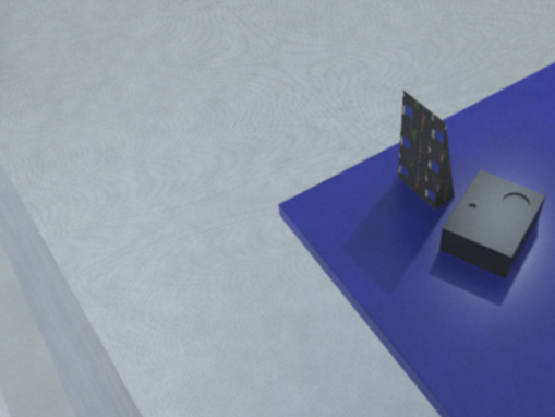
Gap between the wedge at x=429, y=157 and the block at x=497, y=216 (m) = 0.021
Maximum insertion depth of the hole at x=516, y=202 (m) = 0.003
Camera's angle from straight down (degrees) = 40
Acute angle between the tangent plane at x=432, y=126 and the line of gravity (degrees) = 0
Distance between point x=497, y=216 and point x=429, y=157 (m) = 0.115
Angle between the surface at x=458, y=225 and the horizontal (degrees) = 0
